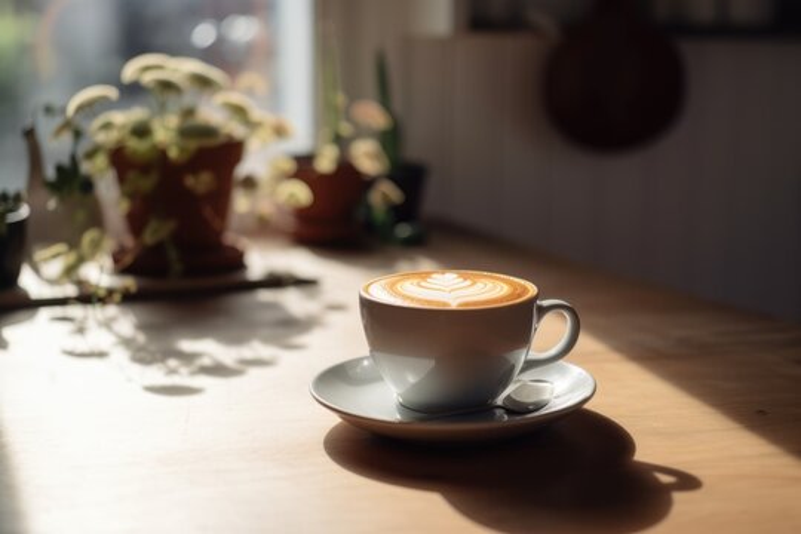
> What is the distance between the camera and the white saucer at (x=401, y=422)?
1051 mm
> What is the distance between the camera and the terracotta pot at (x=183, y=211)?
1542 mm
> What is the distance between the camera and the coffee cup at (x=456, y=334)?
1059 mm
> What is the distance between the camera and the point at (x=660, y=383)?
1190 mm
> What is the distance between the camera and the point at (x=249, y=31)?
1913 mm
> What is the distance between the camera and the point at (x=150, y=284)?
1483 mm
